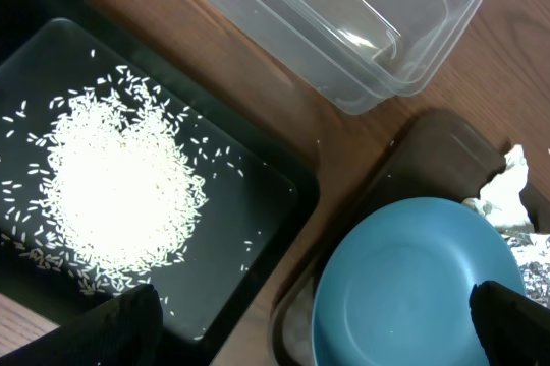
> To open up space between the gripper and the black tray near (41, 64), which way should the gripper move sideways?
right
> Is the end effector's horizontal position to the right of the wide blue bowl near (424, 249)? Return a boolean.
false
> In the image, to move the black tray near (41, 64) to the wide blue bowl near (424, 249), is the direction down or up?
down
